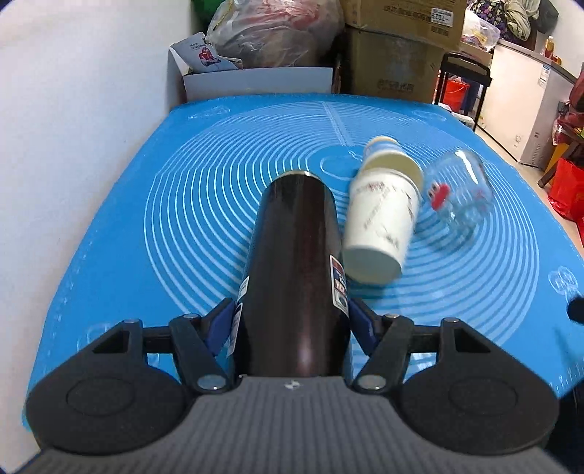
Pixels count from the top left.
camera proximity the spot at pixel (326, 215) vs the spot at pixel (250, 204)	The spot at pixel (326, 215)
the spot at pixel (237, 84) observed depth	56 cm
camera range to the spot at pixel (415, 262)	24 cm
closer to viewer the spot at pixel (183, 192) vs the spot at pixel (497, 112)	The spot at pixel (183, 192)
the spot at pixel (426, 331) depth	9 cm
